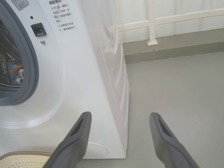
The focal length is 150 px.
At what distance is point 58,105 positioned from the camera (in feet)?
1.17

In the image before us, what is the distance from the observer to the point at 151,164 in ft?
1.48

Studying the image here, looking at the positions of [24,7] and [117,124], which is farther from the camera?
[117,124]

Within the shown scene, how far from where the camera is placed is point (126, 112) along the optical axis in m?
0.58

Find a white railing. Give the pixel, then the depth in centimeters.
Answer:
(194,15), 87.8 centimeters

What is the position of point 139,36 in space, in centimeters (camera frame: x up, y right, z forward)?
(33.7, 19.7, 103.8)

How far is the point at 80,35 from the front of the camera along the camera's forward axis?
0.25 meters

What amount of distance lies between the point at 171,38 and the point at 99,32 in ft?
2.81

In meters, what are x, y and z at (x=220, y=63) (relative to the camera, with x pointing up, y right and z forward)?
(0.116, 0.602, 0.786)

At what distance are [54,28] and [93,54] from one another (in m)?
0.08

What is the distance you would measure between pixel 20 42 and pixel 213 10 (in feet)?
3.40

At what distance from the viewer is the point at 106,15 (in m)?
0.39

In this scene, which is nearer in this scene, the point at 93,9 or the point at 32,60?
the point at 93,9

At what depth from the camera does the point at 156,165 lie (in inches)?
17.41

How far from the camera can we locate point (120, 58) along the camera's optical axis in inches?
21.94

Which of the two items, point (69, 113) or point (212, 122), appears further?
point (212, 122)

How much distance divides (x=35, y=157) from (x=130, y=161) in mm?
302

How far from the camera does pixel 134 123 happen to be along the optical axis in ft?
1.98
